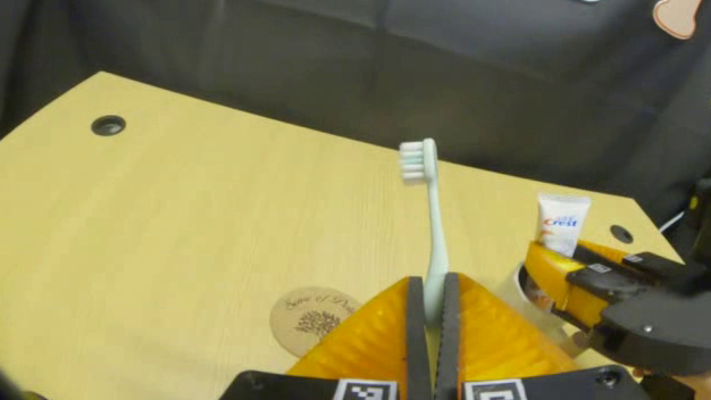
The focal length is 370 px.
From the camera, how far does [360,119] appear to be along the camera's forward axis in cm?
75.8

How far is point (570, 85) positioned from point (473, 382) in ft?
2.50

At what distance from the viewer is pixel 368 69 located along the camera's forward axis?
0.68 m

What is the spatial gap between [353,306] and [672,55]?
86.3cm

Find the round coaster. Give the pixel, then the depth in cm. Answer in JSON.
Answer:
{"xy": [316, 319], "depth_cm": 33.2}

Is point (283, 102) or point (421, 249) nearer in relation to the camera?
point (421, 249)

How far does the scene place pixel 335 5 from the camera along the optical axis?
0.59 meters

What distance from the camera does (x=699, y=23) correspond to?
17.60 inches

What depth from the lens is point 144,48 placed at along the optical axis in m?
0.66

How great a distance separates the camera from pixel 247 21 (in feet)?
2.04

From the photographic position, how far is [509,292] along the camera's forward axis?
29.6cm

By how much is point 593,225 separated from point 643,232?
0.477 feet

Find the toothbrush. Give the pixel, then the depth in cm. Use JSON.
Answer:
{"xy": [440, 258], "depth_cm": 15.1}

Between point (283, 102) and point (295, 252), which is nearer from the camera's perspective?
point (295, 252)

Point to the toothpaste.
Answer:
(561, 223)

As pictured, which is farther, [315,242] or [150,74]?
[150,74]

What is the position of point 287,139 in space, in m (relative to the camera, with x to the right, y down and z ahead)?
(-0.111, -0.107, 0.574)

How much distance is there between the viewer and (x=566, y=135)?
2.308ft

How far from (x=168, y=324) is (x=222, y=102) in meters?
0.60

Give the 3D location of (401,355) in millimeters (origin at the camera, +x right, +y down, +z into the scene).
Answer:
(10, 51, 95)
